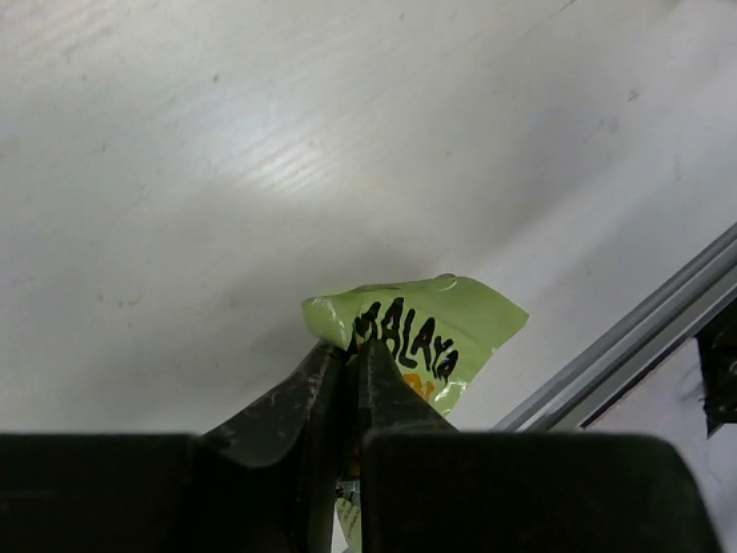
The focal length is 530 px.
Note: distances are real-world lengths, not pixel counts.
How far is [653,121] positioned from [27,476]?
0.270 m

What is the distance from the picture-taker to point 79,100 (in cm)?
14.4

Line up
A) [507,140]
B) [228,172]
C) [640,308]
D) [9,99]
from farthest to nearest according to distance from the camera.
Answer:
[640,308], [507,140], [228,172], [9,99]

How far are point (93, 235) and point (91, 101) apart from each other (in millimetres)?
38

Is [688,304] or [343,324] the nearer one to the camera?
[343,324]

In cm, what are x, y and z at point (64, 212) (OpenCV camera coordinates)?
(-8.7, -1.8, 15.0)

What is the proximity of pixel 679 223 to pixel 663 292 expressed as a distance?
0.038 m

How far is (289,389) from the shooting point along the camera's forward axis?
10.2cm

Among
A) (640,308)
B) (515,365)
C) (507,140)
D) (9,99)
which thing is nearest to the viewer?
(9,99)

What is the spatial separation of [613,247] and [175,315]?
0.202m

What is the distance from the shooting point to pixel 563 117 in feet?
0.709

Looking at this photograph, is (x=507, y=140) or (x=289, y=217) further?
(x=507, y=140)

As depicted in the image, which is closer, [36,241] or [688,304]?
[36,241]

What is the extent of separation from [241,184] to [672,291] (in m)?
0.241

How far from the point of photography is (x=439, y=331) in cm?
16.8

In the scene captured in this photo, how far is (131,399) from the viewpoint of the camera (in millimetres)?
175

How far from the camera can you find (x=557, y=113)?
214 mm

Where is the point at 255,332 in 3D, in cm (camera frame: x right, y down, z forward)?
(-4.0, 2.0, 18.7)

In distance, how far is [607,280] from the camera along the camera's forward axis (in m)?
0.259

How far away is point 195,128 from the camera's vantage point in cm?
15.8

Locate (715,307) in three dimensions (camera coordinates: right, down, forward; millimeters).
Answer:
(207, 18, 307)

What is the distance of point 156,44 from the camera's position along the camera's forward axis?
0.484 feet

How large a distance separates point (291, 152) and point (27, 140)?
2.91 inches
